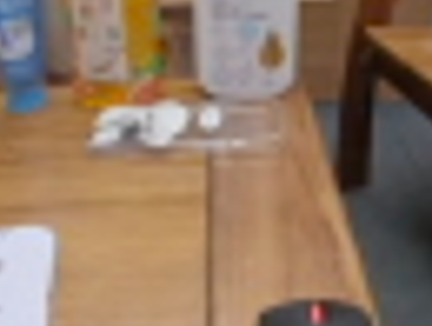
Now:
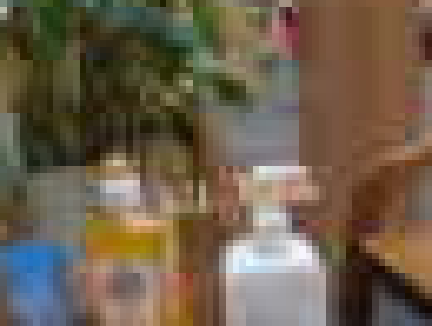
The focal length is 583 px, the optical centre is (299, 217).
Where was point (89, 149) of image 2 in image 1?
out of view
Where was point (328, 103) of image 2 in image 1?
out of view
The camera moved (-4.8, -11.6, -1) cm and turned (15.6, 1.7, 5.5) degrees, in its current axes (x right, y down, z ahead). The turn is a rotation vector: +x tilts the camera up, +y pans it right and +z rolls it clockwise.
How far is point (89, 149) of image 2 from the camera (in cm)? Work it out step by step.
In image 1: out of view, so can't triangulate
Depth ≈ 87.4 cm
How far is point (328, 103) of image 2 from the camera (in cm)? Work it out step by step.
In image 1: out of view, so can't triangulate
Depth ≈ 156.4 cm
